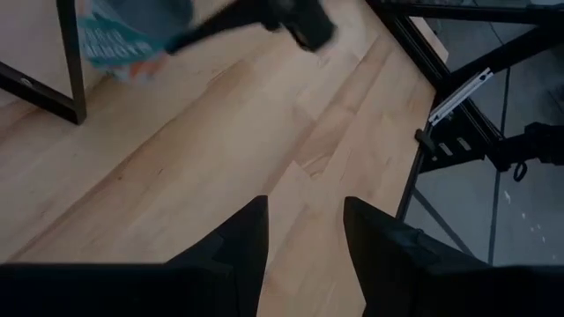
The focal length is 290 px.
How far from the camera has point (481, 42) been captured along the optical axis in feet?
11.00

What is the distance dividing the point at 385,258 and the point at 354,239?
0.070 feet

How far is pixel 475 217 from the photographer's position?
2.60m

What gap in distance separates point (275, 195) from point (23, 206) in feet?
0.76

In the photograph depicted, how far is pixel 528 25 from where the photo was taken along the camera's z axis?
1.666ft

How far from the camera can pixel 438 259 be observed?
6.1 cm

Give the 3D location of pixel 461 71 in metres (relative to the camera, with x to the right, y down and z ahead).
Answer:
(0.397, -0.200, 0.633)

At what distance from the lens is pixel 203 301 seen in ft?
0.14

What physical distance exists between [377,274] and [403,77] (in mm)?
611

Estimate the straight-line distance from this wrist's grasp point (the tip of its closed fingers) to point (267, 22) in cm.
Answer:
12.3

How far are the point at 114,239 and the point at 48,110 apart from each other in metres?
0.13

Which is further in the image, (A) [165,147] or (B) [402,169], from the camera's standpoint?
(B) [402,169]

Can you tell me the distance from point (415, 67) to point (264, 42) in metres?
0.41

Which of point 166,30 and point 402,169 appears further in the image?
point 402,169

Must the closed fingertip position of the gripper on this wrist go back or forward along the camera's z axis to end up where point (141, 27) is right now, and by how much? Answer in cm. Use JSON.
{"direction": "forward", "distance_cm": 5.5}

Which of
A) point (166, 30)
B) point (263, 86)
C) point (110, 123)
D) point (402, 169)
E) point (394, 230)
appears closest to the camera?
point (394, 230)

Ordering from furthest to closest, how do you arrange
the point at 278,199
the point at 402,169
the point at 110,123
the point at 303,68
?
the point at 402,169 > the point at 303,68 > the point at 278,199 > the point at 110,123

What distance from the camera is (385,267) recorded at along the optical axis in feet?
0.24

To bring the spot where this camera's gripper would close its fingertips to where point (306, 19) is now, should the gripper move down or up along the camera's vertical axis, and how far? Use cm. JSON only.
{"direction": "up", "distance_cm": 10.3}

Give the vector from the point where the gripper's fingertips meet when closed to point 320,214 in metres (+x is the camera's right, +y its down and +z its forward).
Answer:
(0.038, 0.052, 0.271)

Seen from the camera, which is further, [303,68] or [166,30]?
[303,68]

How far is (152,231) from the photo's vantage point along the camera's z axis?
266 millimetres

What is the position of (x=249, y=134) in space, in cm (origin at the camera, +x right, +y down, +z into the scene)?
(-4.2, -3.3, 35.4)

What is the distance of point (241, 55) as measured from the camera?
38.2cm

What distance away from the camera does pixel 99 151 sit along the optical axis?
260mm

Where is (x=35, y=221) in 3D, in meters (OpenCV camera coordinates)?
(-0.196, 0.048, 0.223)

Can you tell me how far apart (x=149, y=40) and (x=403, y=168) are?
18.09 inches
